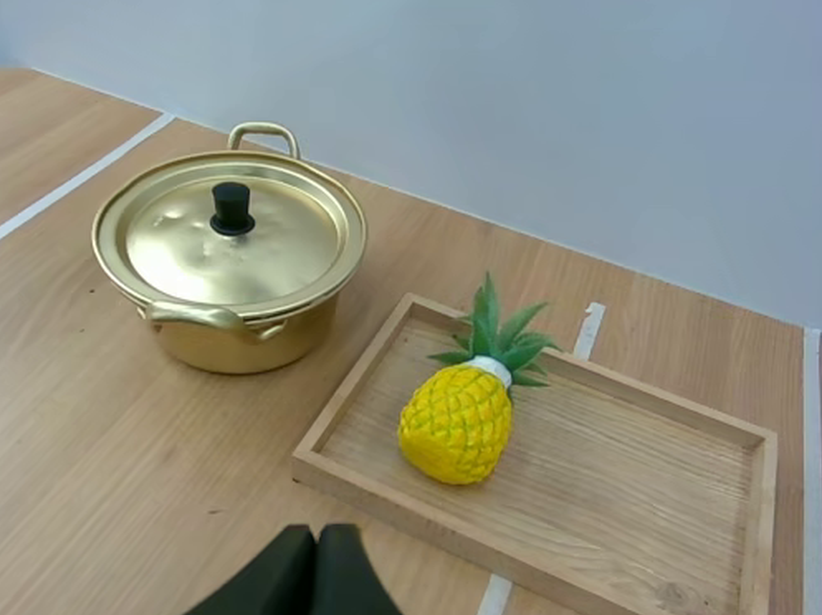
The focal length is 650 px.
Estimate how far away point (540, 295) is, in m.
0.51
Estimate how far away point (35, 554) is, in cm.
33.8
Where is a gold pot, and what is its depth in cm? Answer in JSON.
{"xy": [232, 247], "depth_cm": 39.6}
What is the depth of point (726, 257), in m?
0.50
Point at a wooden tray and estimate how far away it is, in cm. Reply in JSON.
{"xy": [626, 505], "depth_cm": 38.2}
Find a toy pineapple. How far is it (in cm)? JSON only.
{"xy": [457, 417], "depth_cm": 34.1}
